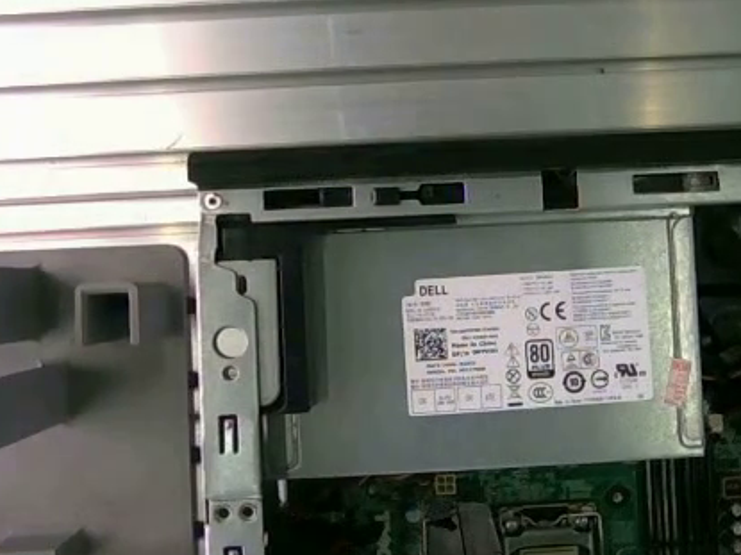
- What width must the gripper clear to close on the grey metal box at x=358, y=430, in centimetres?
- About 7.6 cm
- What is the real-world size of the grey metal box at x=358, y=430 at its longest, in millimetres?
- About 121 mm
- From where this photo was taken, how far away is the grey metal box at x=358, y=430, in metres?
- About 0.219 m
